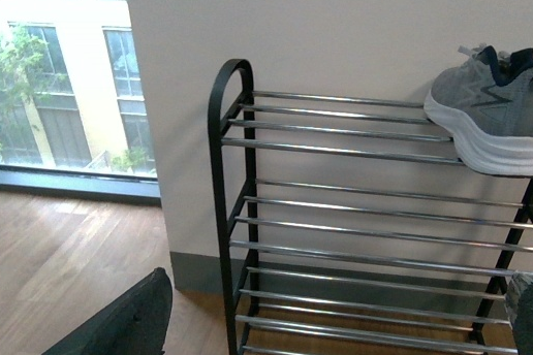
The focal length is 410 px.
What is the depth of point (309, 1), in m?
0.570
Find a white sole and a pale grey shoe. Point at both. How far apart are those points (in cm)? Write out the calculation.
White sole: pixel (497, 155), depth ≈ 42.1 cm
Pale grey shoe: pixel (492, 100), depth ≈ 41.5 cm
Offset in the image plane ≈ 5.5 cm
Depth offset = 42.1 − 41.5 = 0.6 cm
Distance = √(offset in the image plane² + depth offset²) = √(5.5² + 0.6²) = 5.5 cm
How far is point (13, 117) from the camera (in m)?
1.282
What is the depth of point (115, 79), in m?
1.159
